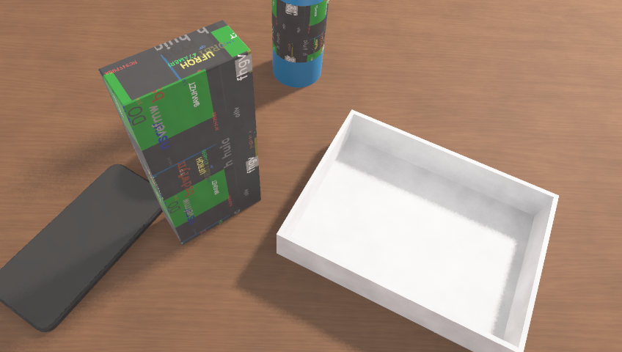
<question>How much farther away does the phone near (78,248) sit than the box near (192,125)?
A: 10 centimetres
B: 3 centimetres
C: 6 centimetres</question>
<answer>A: 10 centimetres</answer>
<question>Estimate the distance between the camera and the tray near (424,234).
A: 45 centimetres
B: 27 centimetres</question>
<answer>A: 45 centimetres</answer>
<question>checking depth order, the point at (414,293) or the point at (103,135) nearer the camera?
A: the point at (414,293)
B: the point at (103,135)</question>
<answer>A: the point at (414,293)</answer>
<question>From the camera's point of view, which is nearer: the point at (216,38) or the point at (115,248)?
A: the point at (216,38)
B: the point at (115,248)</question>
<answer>A: the point at (216,38)</answer>
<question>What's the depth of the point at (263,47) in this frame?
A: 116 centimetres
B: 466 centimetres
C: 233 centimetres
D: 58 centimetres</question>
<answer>D: 58 centimetres</answer>
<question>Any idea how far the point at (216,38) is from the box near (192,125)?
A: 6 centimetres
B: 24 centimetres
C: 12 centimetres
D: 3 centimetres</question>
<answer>A: 6 centimetres</answer>
